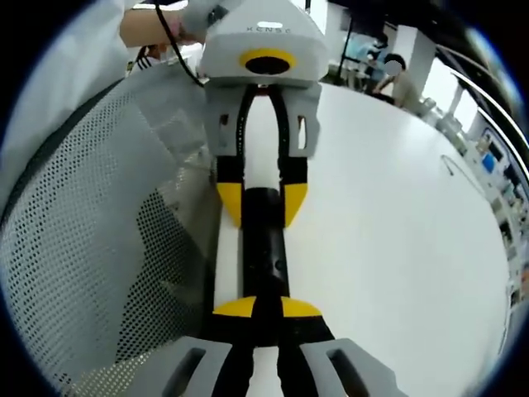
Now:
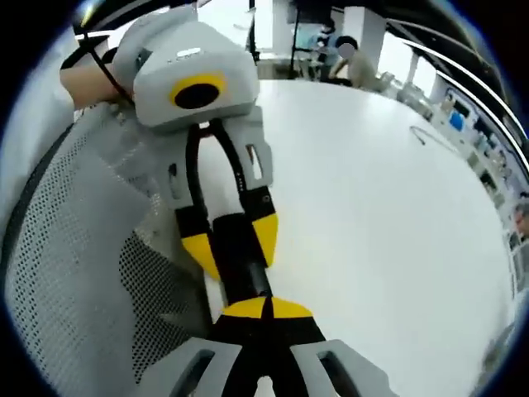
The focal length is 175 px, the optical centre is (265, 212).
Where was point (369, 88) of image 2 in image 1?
[410, 110]
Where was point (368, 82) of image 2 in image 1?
[410, 104]
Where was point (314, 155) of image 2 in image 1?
[348, 157]
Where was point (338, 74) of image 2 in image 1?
[383, 91]
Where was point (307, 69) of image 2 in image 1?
[354, 80]
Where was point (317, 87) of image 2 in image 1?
[361, 98]
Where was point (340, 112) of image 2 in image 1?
[379, 126]
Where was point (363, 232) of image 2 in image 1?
[380, 238]
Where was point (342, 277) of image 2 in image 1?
[352, 274]
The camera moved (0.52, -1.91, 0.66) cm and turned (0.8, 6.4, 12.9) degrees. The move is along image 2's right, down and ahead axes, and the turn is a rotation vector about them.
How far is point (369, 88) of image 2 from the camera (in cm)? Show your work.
In image 1: (410, 110)
Lens distortion: too large to triangulate
Depth ≈ 135.9 cm
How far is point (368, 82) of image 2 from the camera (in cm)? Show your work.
In image 1: (410, 104)
Lens distortion: too large to triangulate
Depth ≈ 130.3 cm
